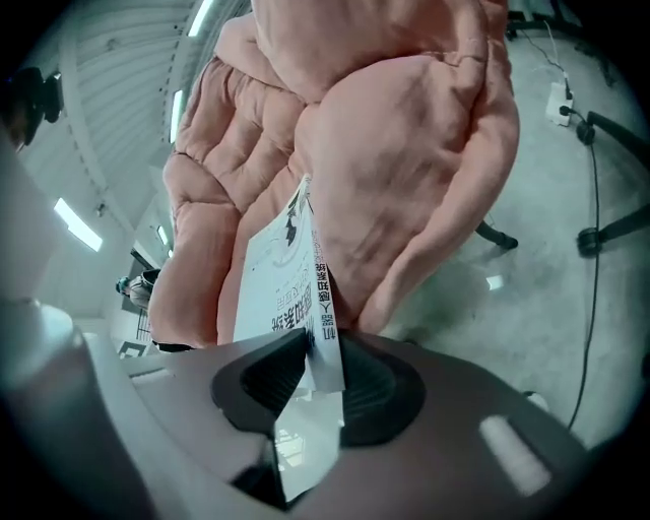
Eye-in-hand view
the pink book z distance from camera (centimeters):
not found
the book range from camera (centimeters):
17
